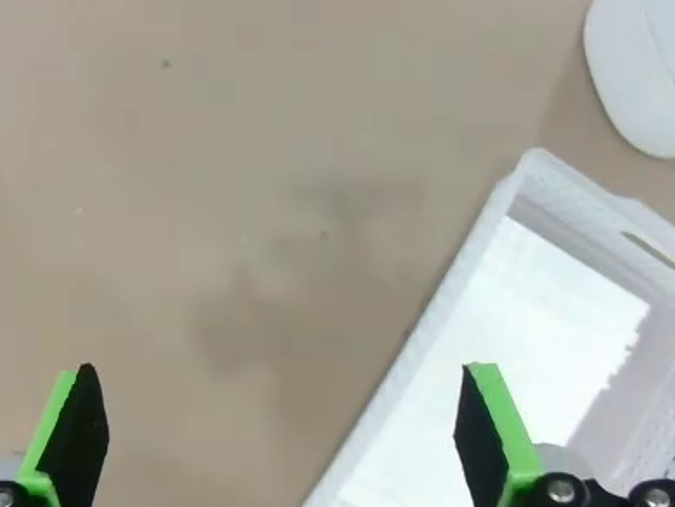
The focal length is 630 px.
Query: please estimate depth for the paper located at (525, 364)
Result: 40 cm
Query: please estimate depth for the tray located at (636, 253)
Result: 37 cm
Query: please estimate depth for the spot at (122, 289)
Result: 39 cm
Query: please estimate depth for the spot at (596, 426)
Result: 41 cm
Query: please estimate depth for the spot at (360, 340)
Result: 40 cm
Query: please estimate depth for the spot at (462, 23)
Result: 39 cm
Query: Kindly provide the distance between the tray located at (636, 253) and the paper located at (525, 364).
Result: 10 cm
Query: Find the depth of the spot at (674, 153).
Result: 38 cm
